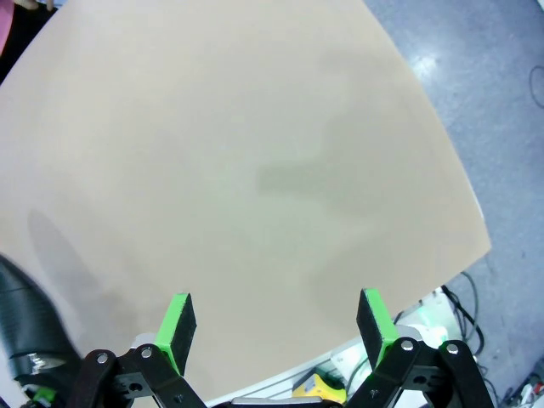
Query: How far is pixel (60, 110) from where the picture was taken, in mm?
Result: 315 millimetres
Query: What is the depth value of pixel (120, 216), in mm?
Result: 345 millimetres
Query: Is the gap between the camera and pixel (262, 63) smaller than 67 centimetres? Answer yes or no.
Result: yes
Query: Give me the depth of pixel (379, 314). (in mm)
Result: 107 millimetres
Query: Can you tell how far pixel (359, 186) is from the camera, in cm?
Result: 32.2 centimetres
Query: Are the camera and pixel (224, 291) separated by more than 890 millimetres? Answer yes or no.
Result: no
